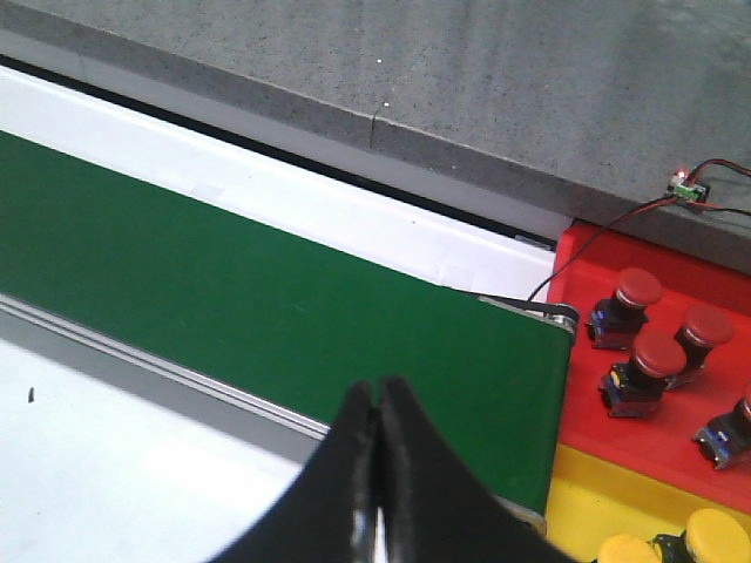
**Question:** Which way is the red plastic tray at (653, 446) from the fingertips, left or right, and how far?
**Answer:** 8.6 inches right

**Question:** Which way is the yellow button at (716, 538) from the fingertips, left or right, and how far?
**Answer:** 7.9 inches right

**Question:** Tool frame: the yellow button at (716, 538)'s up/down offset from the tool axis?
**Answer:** 7.9 inches down

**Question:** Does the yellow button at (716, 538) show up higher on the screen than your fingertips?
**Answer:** no

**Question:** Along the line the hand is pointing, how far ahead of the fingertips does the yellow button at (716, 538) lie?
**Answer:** 6.7 inches

